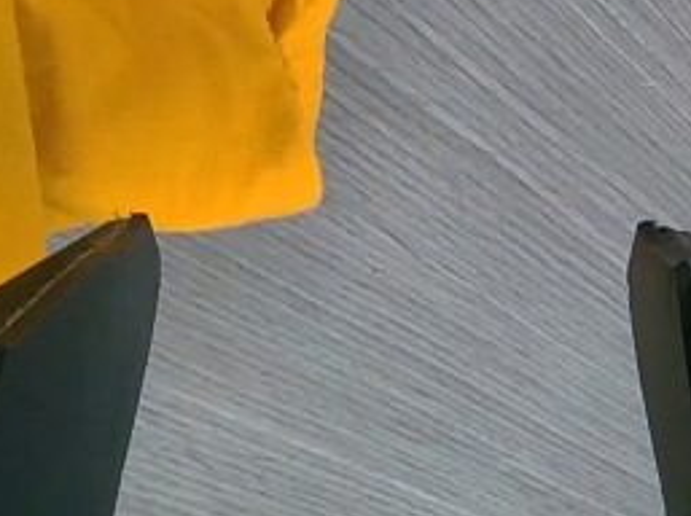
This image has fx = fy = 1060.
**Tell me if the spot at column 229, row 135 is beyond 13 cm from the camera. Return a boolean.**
true

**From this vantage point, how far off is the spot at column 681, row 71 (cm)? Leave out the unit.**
29.8

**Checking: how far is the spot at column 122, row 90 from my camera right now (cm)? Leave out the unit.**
17.9

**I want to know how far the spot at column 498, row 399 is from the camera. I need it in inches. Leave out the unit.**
11.5

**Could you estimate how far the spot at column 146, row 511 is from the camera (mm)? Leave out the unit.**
241

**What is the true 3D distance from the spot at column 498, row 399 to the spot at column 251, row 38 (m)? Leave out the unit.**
0.143

